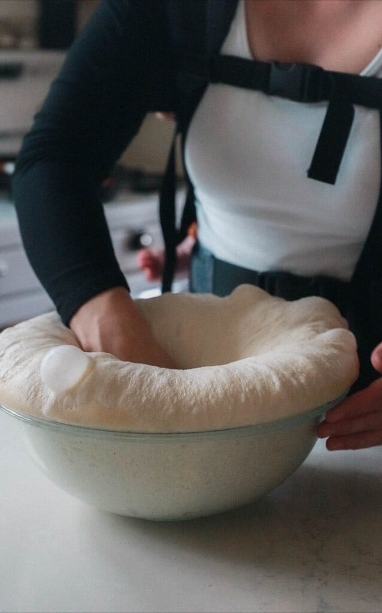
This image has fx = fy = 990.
The range from the camera to the black buckle at (296, 81) is 110.8 cm.
Relative to the camera, the point at (263, 88) sits at a depth of 114.5 cm.
Between the point at (193, 167) and the point at (275, 521), the greater distance from the camera belongs to the point at (193, 167).
The distance from the camera to the point at (91, 441) is 86.0 cm.
Going straight from the point at (263, 88) to the black buckle at (296, 81) covers 5.1 cm.
Taking depth into account, the point at (275, 521) and the point at (193, 167) are 47.2 cm apart.
